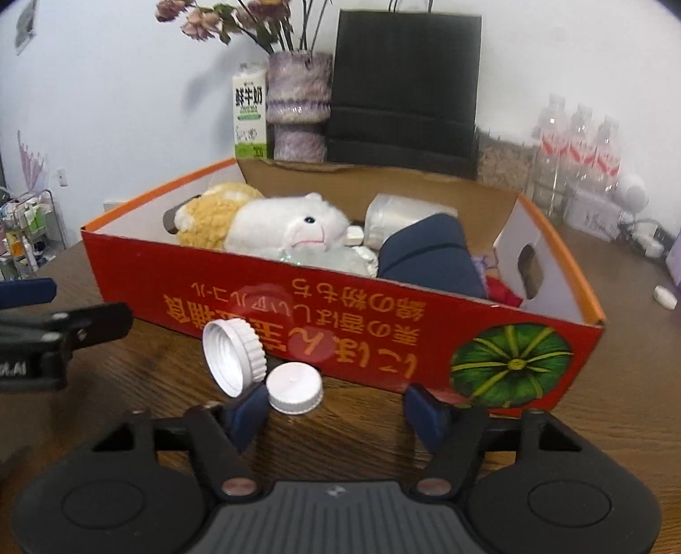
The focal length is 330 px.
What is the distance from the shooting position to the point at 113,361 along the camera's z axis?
0.594 ft

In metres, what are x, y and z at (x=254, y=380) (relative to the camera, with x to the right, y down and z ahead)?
(-0.042, 0.050, 0.153)

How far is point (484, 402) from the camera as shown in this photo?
0.15m

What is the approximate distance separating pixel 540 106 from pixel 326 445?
0.68 m

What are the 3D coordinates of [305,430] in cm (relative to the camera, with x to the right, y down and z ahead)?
(-1.7, 7.6, 15.1)

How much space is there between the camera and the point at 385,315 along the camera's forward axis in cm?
14.4

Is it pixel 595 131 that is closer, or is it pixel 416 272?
pixel 416 272

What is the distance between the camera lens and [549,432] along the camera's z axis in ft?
0.23

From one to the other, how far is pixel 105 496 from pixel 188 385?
14.1 centimetres

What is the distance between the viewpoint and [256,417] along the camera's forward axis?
0.374 feet

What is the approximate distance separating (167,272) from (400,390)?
14.7 cm

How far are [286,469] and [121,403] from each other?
108mm

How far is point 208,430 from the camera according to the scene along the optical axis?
7.4 cm

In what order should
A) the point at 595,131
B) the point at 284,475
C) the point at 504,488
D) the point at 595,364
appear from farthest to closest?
the point at 595,131 > the point at 595,364 > the point at 284,475 > the point at 504,488

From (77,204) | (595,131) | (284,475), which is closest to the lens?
(284,475)

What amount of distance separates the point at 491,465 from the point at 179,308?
192 millimetres

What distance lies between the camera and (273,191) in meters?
0.39

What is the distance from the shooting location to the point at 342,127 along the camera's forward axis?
0.56m

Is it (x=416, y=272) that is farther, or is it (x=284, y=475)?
(x=416, y=272)

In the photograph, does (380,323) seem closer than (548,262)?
Yes

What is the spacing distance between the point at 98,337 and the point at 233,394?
0.251ft

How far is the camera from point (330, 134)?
1.884ft

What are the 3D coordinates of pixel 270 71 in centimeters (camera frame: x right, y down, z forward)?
(-13.3, -40.3, 54.6)
